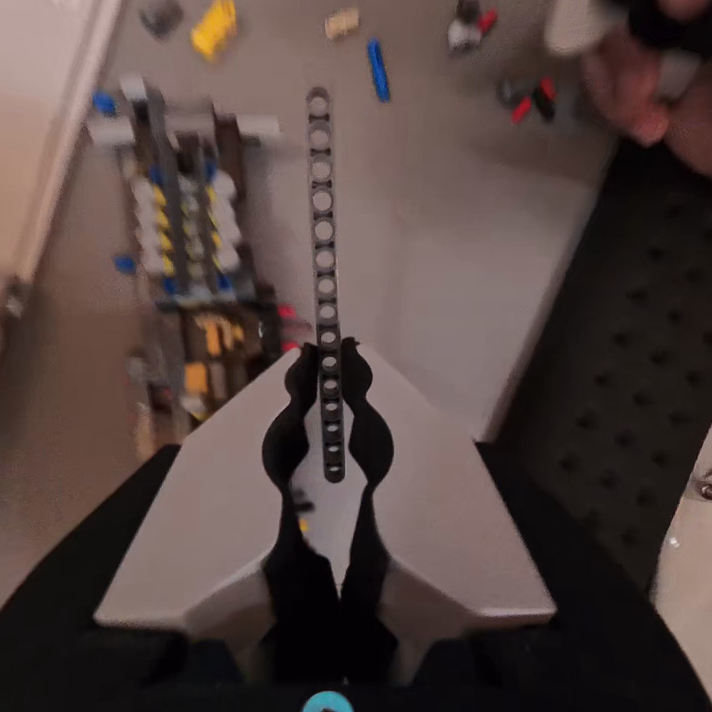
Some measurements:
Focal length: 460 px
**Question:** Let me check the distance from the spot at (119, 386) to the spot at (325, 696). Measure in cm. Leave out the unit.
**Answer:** 17.4

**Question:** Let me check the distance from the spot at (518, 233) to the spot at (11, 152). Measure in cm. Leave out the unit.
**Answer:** 22.3

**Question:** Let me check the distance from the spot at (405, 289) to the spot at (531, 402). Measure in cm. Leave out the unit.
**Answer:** 8.0

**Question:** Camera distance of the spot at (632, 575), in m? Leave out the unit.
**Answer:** 0.219

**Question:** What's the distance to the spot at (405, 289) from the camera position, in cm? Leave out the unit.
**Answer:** 22.3

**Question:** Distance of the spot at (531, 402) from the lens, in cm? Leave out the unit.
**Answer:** 22.2

